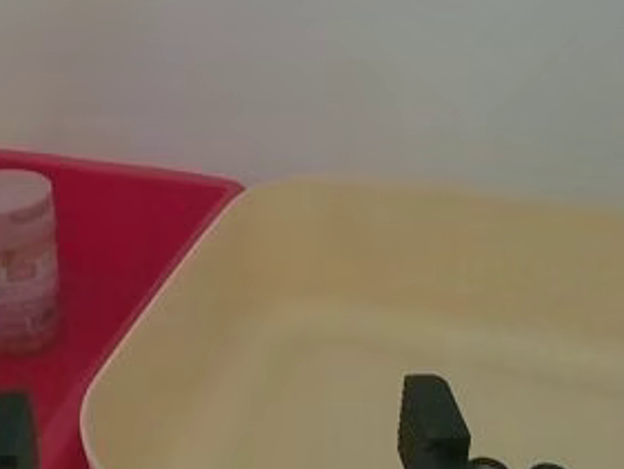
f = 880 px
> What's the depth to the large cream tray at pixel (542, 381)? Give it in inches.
about 16.8 inches
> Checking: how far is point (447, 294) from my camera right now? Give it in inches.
about 17.7 inches
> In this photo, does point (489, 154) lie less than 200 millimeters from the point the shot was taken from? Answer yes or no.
no
